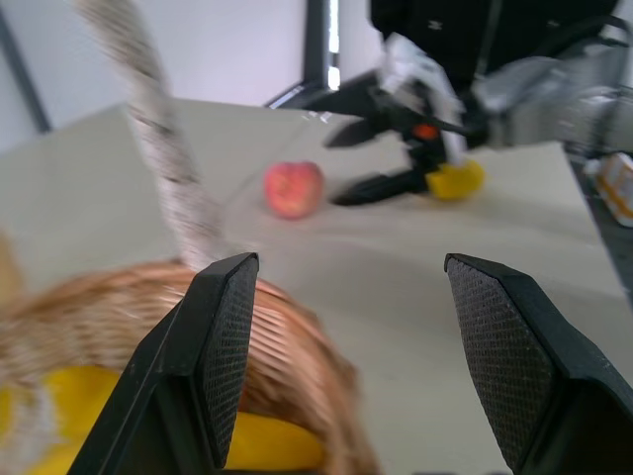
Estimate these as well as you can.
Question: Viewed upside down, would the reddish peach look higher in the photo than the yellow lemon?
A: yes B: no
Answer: B

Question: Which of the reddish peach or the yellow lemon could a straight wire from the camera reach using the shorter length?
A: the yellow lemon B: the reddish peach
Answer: A

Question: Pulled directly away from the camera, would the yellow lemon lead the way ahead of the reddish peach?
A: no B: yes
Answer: A

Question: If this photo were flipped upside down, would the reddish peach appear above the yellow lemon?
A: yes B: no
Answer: B

